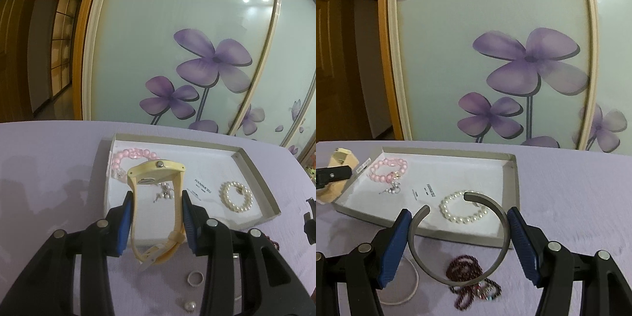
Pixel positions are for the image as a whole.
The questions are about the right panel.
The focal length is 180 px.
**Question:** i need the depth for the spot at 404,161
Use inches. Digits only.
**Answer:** 14.1

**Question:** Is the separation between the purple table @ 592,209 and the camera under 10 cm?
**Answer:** No

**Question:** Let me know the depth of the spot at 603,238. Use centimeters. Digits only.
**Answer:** 19.4

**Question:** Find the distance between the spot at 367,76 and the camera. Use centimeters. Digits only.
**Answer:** 167.5

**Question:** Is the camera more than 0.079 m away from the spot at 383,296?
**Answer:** Yes

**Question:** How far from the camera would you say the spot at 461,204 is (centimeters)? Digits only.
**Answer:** 26.6

